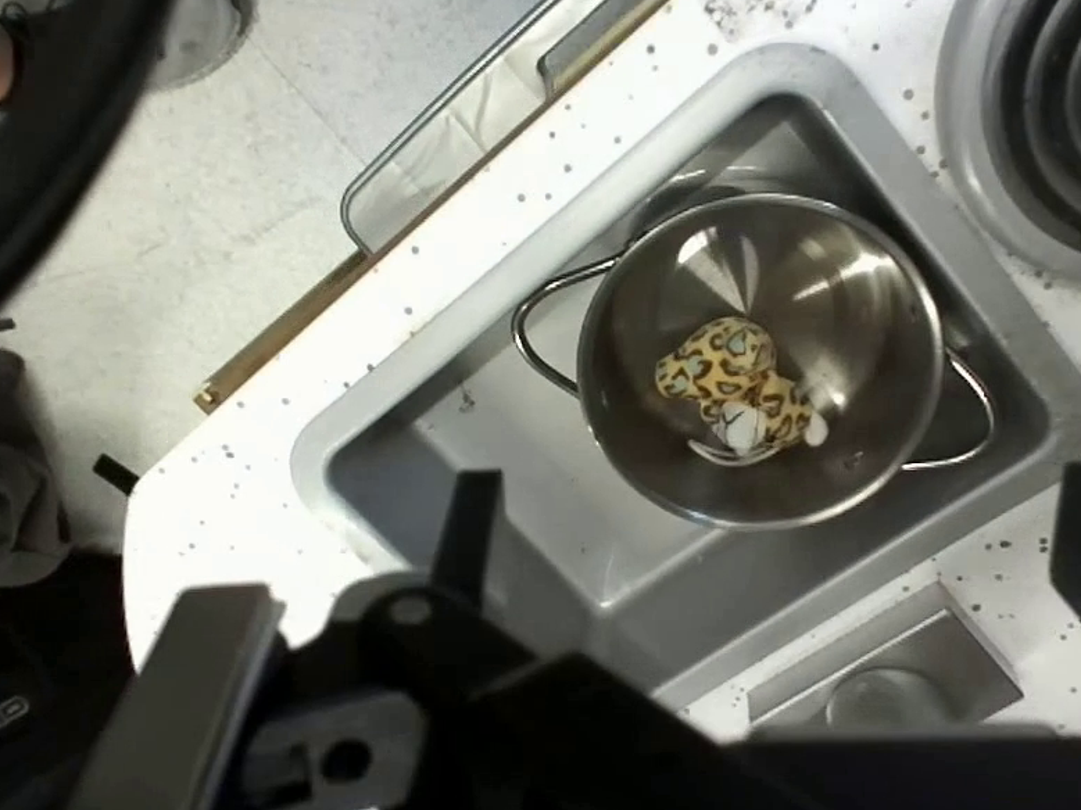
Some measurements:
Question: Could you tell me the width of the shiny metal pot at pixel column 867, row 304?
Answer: roughly 12.6 cm

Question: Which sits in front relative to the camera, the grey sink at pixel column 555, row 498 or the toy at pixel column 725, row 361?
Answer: the toy

